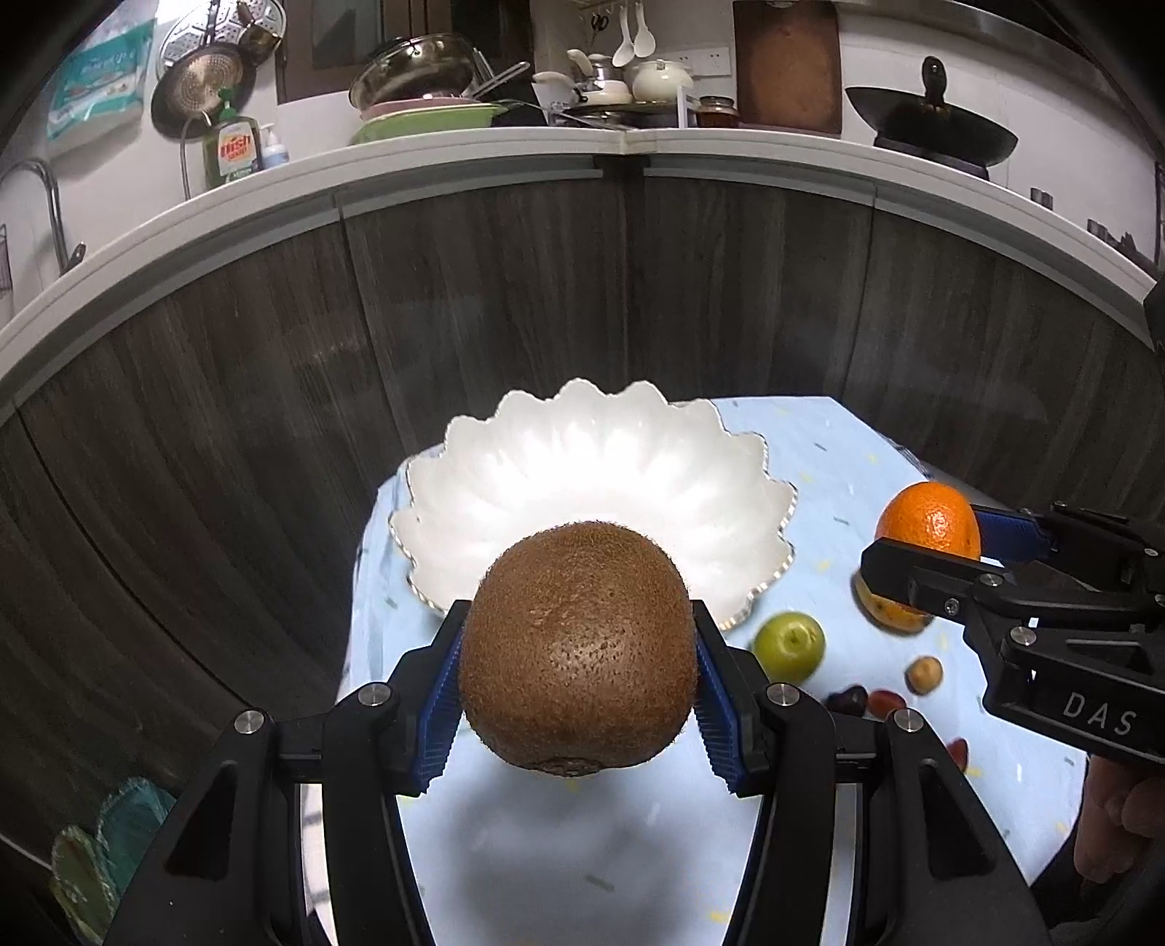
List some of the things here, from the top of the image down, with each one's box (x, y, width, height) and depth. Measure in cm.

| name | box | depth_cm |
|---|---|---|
| white scalloped bowl | [390, 379, 407, 251] | 39.2 |
| red date | [867, 690, 40, 31] | 21.5 |

